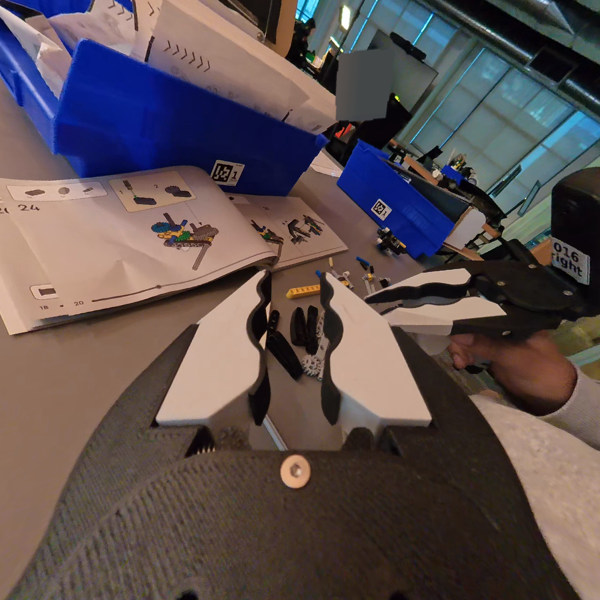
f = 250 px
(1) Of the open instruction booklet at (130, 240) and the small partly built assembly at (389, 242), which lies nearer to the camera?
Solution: open instruction booklet
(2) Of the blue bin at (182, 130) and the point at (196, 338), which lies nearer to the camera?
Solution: point at (196, 338)
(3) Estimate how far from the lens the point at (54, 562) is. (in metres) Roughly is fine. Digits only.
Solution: 0.04
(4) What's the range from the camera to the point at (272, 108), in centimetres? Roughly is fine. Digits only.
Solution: 26
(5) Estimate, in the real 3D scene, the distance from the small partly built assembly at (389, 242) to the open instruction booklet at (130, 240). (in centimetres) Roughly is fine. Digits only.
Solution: 43
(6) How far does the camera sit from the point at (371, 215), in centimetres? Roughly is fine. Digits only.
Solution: 59
